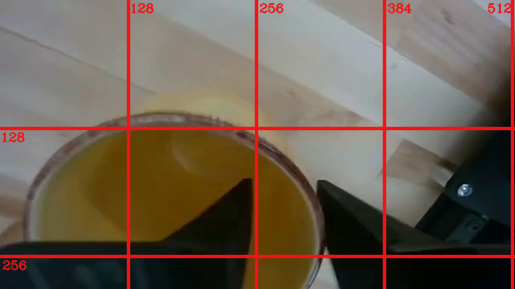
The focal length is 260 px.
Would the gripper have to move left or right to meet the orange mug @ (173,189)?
Left

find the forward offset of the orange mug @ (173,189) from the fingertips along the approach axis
About 1.5in

